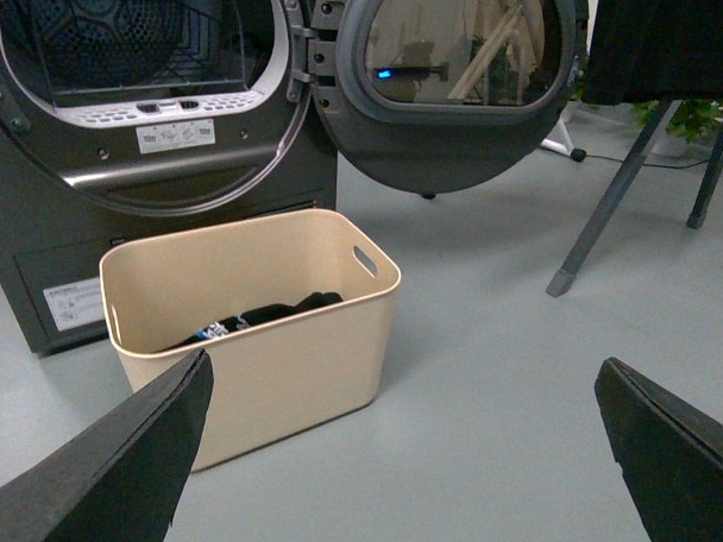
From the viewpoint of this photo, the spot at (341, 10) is 75.6 cm away.
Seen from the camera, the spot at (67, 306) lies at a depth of 74.8 cm.
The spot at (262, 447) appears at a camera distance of 65.6 cm.
